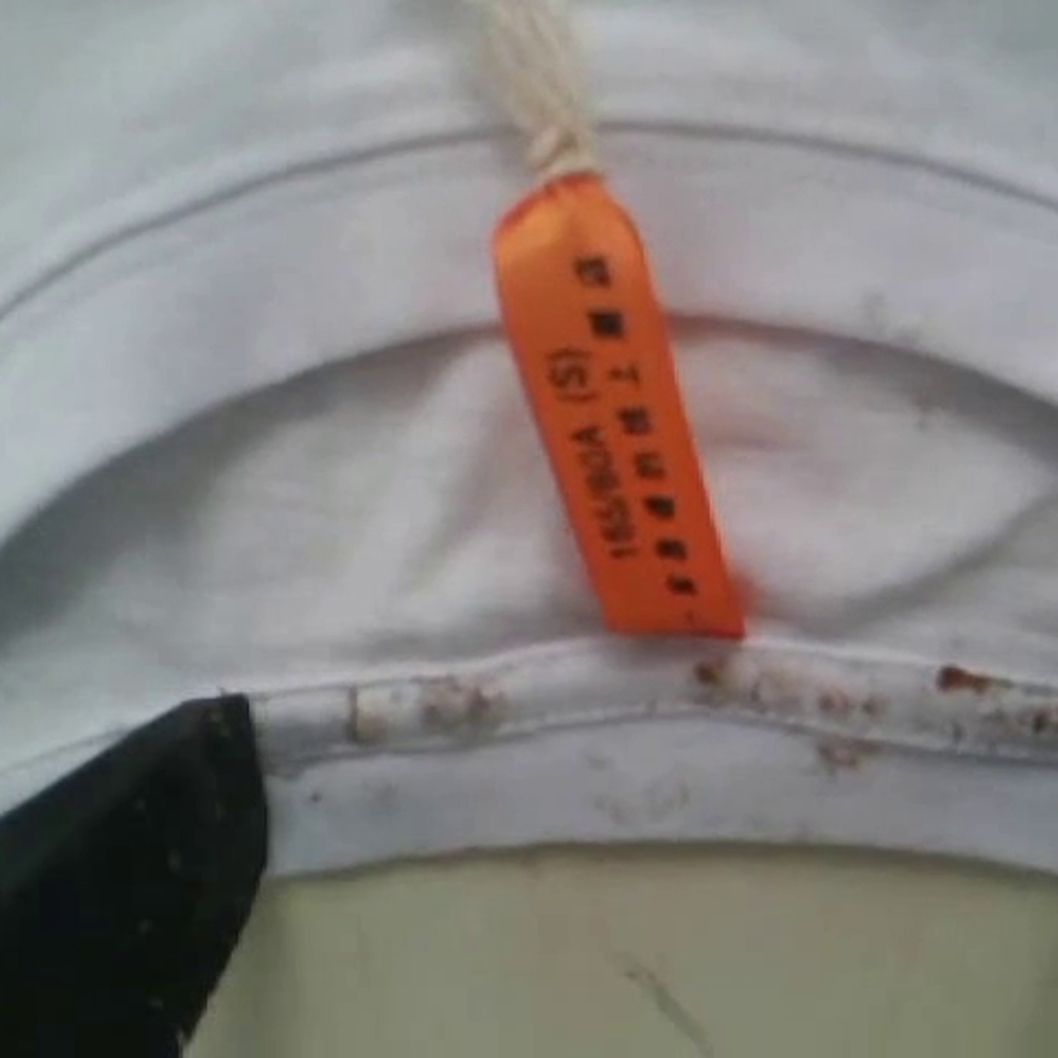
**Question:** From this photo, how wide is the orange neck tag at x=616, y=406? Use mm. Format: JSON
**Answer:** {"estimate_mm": 13}

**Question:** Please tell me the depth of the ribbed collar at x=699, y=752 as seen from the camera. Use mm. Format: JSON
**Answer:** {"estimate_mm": 121}

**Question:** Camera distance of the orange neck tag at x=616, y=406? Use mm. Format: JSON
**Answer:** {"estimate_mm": 94}

